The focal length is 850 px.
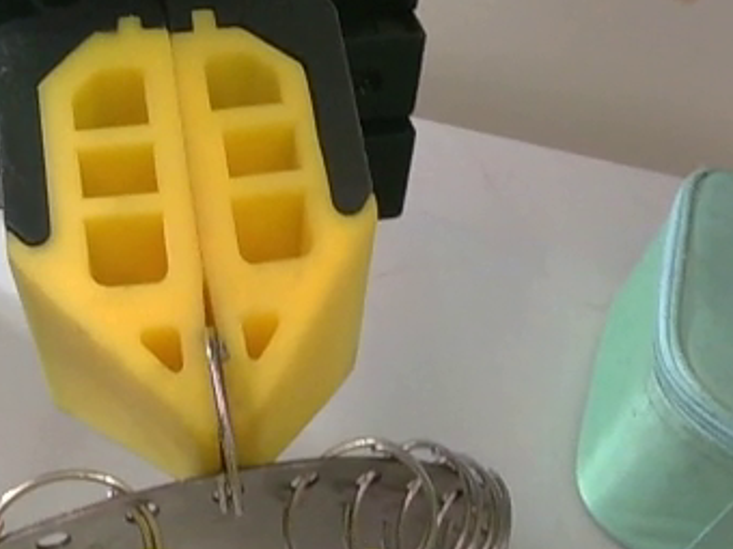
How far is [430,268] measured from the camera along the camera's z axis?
1.679ft

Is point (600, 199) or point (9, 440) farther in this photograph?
point (600, 199)

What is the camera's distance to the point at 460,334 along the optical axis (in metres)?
0.475

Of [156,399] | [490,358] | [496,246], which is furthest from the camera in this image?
[496,246]

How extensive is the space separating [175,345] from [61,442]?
0.874ft

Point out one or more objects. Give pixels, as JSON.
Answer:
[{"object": "keyring", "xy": [100, 535]}, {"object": "small split ring", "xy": [220, 390]}]

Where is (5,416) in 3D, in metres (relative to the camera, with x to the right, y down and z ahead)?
(-0.154, 0.061, 0.344)

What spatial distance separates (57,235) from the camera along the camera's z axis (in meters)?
0.106

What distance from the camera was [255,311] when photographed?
108mm

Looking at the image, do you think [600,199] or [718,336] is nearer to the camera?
[718,336]

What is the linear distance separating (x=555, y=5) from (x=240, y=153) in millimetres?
591

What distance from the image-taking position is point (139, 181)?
11.6 centimetres

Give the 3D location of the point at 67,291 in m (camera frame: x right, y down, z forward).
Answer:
(-0.038, 0.002, 0.104)

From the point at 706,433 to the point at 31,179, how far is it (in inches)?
12.15

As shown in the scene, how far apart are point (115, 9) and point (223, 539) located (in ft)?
0.267

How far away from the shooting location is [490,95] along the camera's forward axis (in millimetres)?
704

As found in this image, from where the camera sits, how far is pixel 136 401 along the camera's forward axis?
0.105m

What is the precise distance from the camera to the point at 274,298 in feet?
0.356
